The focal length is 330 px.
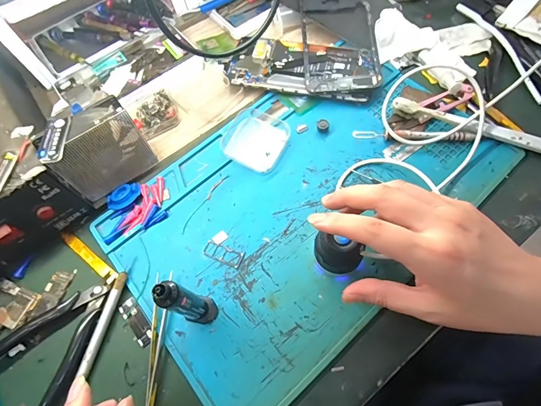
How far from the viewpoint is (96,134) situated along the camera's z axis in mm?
290

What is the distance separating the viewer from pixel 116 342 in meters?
0.288

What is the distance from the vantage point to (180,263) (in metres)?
0.314

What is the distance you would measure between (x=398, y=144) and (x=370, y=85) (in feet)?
0.254

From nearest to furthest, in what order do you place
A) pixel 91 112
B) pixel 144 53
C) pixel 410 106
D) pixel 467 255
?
pixel 467 255 < pixel 91 112 < pixel 410 106 < pixel 144 53

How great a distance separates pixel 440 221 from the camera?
217mm

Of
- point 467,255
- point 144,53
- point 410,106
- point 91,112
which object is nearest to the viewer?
point 467,255

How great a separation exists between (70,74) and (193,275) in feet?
1.083

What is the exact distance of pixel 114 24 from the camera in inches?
17.63

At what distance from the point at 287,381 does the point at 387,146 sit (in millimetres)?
245

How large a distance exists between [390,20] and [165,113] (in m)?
0.298

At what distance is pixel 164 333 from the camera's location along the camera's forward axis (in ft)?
0.938

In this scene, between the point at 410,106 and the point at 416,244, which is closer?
the point at 416,244

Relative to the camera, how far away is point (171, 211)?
0.335m

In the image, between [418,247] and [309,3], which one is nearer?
[418,247]

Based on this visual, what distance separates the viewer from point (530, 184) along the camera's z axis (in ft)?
1.030

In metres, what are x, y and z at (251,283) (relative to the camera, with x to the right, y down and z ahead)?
(-0.017, 0.073, 0.300)

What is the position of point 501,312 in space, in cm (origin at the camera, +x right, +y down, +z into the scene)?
(14.6, 6.9, 20.6)

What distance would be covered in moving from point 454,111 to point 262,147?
0.703ft

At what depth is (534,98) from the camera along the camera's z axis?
352mm

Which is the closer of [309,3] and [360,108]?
[360,108]

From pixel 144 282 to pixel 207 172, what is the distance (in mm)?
127

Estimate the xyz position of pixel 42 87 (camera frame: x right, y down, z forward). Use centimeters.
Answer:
(-29.3, -14.8, 42.1)
